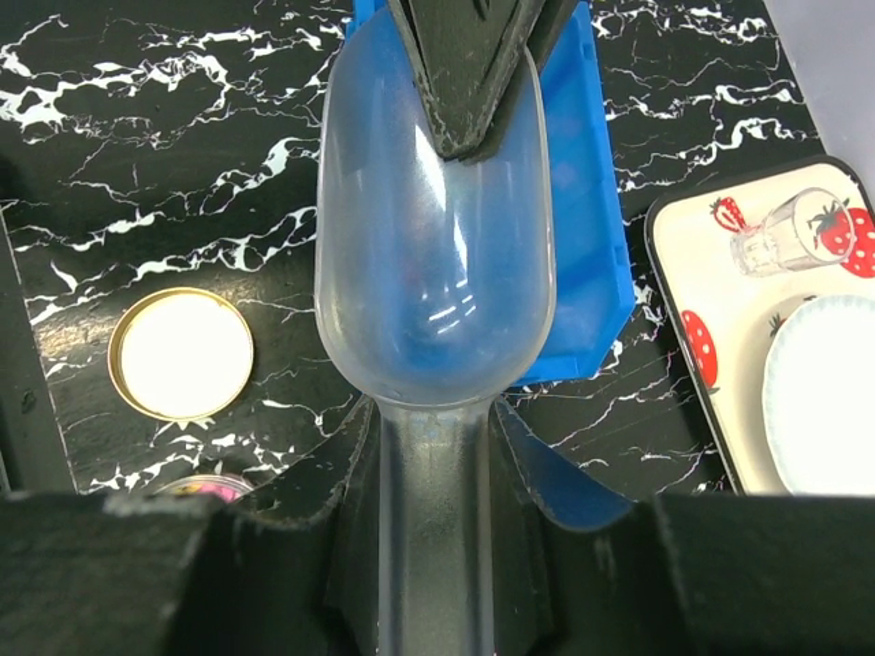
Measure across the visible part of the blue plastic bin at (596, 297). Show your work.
Real size ~ 20.3 cm
Edge pixels: (574, 377), (596, 61)
Size in the image = sqrt((596 - 574)**2 + (377 - 61)**2) = 317 px
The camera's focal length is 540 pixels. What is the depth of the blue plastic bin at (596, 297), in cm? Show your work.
Distance from the camera = focal length * real size / size in the image = 540 * 20.3 / 317 = 34.6 cm
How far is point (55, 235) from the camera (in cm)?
34.1
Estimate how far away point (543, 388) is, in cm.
41.1
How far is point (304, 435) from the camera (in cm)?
36.0
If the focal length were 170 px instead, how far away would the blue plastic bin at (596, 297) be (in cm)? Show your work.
Distance from the camera = focal length * real size / size in the image = 170 * 20.3 / 317 = 10.9 cm
